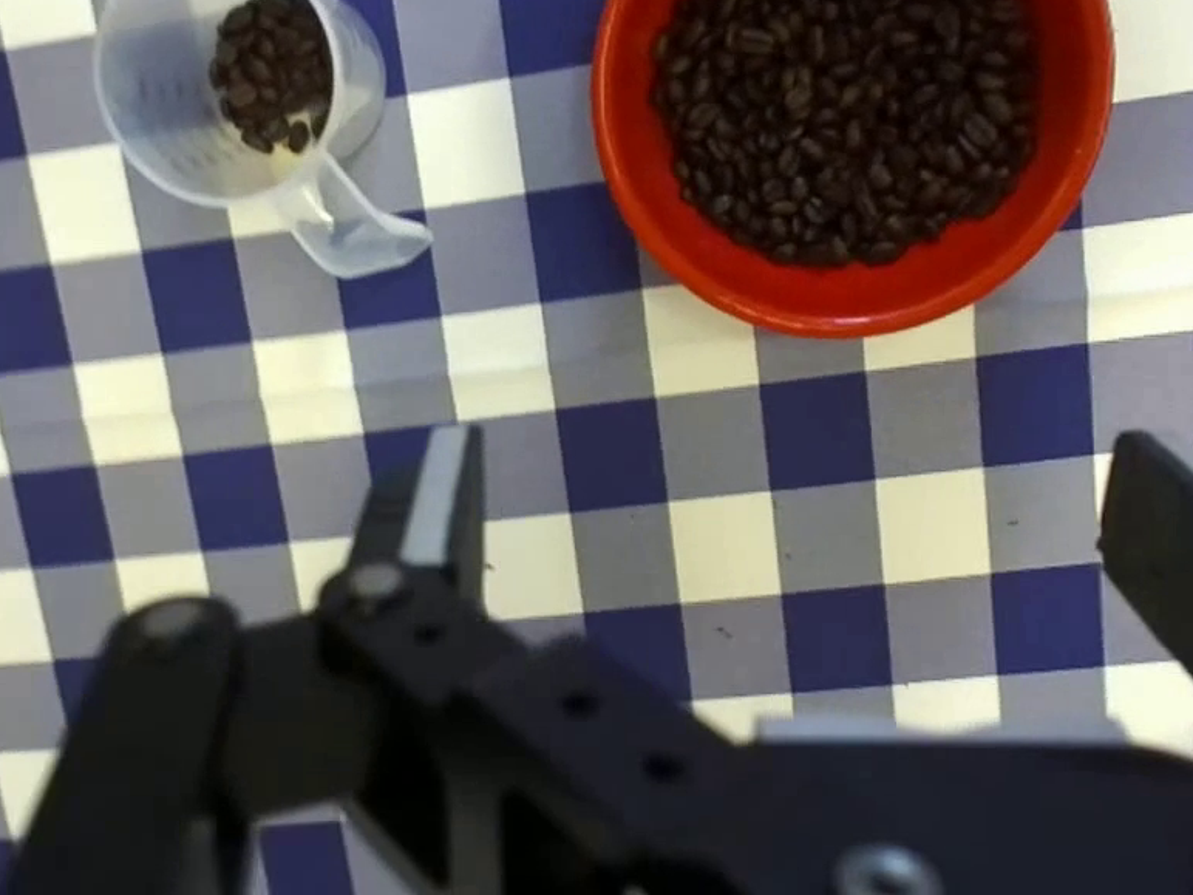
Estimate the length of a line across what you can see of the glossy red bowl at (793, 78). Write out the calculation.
Actual size ≈ 16.0 cm
Edges: (592, 78), (1111, 78)
Size in the image = 1111 − 592 = 519 px
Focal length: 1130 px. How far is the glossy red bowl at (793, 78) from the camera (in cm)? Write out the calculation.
Distance = focal length × actual size / size in the image = 1130 × 16.0 / 519 = 34.8 cm
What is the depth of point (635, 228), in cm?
37.4
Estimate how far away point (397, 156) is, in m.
0.44
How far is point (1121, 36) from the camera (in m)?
0.40
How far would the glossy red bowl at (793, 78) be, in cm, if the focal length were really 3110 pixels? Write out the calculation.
Distance = focal length × actual size / size in the image = 3110 × 16.0 / 519 = 95.9 cm
